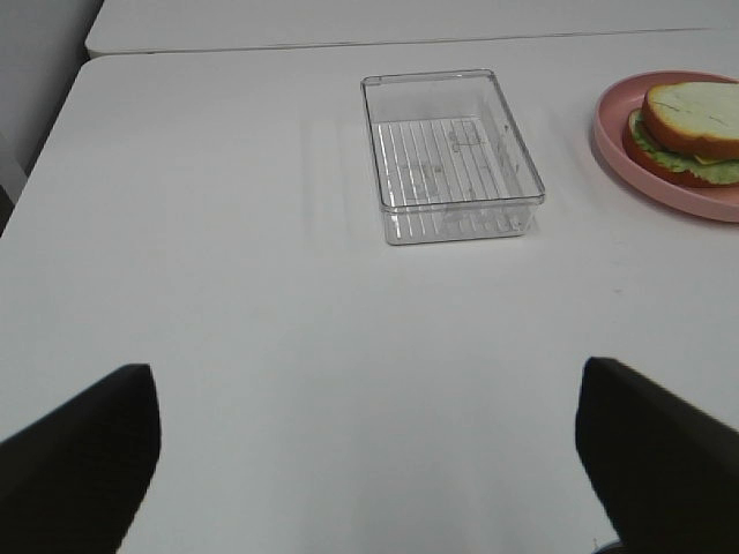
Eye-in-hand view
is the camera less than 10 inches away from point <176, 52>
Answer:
nope
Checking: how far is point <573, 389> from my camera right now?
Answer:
approximately 15.3 inches
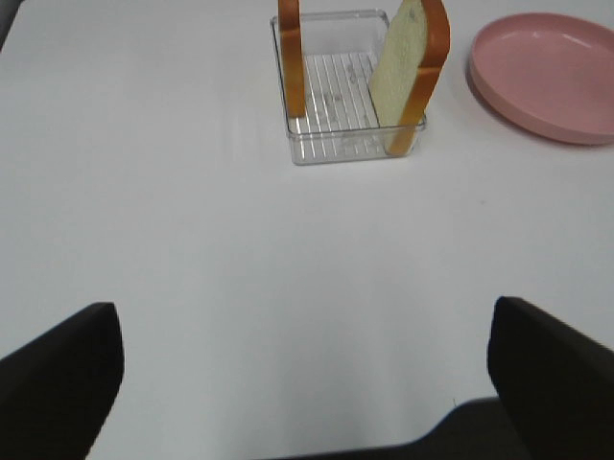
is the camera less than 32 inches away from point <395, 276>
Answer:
yep
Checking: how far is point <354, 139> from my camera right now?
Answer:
approximately 17.5 inches
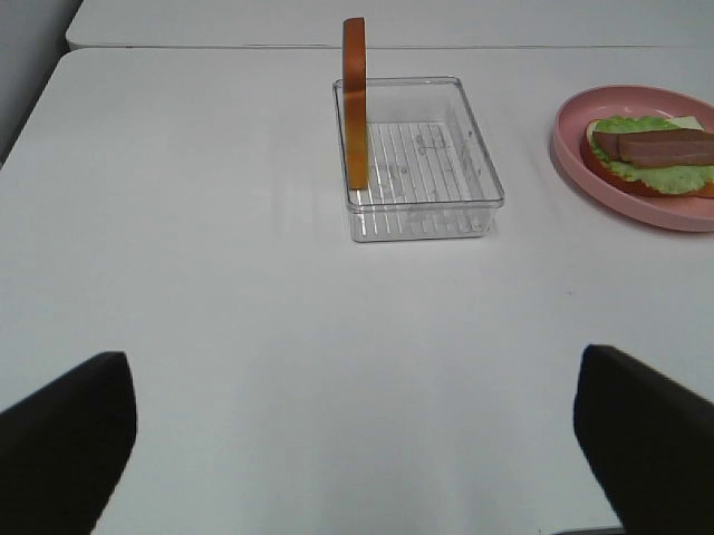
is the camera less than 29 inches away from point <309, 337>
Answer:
yep
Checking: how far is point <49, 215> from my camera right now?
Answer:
approximately 19.0 inches
